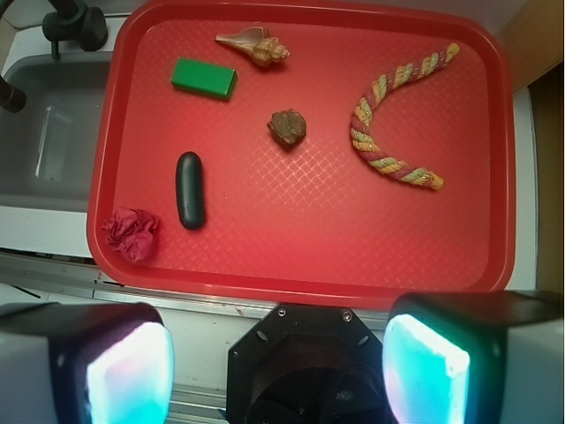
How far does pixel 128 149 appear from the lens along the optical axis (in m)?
0.298

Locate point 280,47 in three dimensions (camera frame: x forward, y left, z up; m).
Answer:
(0.275, -0.011, 0.163)

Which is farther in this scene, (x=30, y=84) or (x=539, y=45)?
(x=30, y=84)

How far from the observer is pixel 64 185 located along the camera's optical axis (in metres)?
0.303

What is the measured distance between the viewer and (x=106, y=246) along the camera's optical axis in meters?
0.279

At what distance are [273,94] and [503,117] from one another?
0.238 metres

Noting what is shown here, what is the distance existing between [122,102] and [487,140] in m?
0.384

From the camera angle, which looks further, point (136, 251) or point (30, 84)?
point (30, 84)

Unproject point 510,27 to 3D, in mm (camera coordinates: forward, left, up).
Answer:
(274, -260, 202)

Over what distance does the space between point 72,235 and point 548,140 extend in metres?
0.512

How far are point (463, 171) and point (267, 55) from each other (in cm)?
22.7

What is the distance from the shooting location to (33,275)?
293 millimetres

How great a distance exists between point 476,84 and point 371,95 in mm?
122

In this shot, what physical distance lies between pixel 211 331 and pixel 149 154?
19.0 cm

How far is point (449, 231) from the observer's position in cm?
28.1

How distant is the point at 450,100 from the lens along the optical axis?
0.955ft

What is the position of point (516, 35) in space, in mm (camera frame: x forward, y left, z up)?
(267, -261, 189)

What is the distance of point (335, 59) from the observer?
0.299 m

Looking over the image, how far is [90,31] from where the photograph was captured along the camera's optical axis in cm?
30.0

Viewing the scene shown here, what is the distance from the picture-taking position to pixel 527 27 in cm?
25.1
